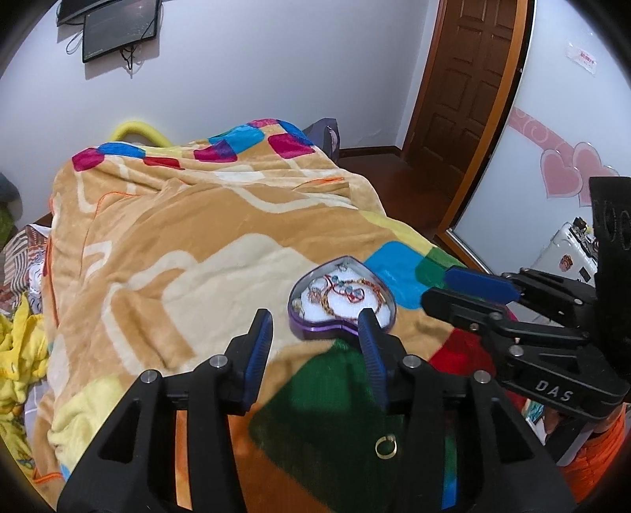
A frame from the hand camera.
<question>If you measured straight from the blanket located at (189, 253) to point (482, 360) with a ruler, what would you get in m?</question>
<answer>0.360 metres.</answer>
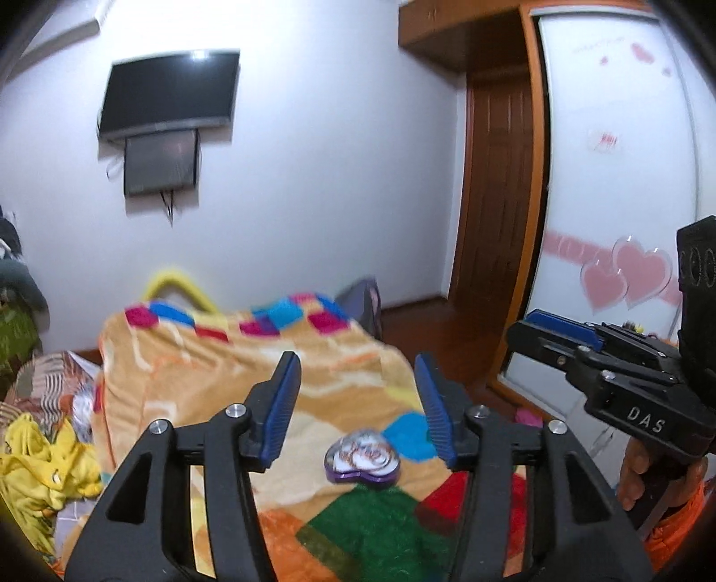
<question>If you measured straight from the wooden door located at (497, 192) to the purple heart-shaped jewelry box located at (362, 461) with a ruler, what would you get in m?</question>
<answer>1.959 metres.</answer>
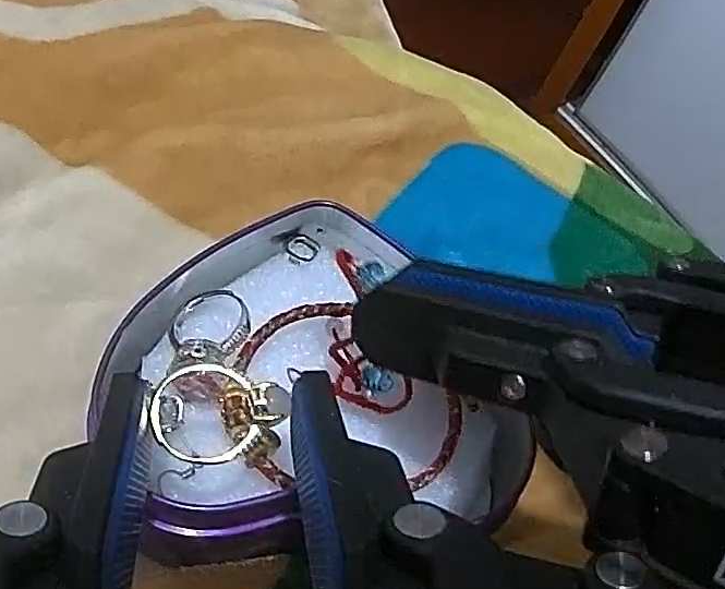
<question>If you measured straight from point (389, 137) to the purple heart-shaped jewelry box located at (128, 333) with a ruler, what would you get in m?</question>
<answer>0.139 metres.</answer>
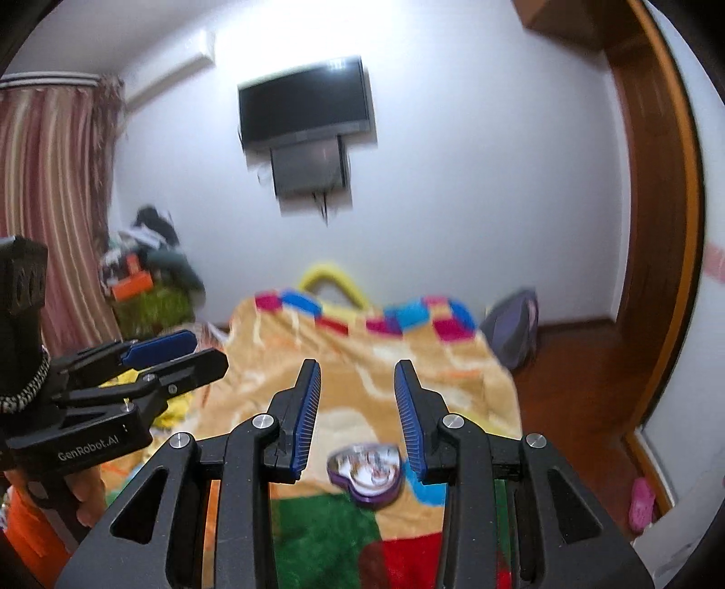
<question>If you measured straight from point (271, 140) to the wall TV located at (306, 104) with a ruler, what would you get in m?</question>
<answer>0.270 metres.</answer>
